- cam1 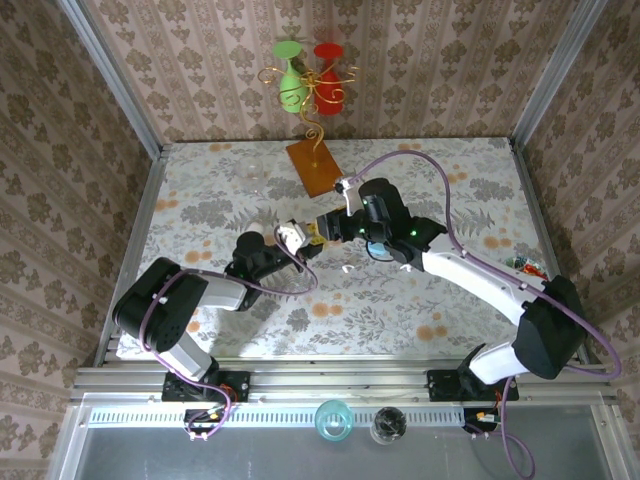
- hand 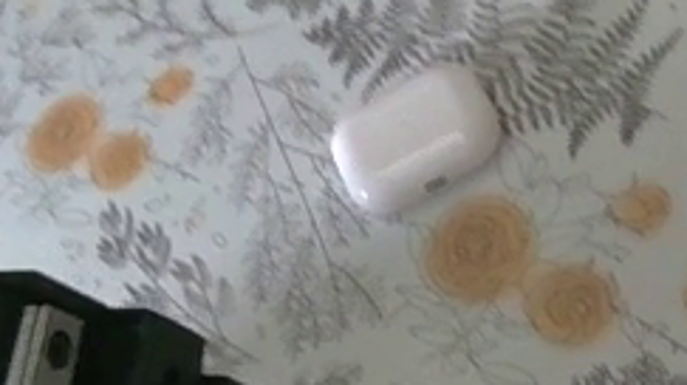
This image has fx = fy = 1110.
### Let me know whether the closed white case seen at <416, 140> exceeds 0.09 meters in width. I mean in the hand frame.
No.

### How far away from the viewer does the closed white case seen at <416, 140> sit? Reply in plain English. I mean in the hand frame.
The distance from the camera to the closed white case seen at <416, 140> is 0.385 meters.

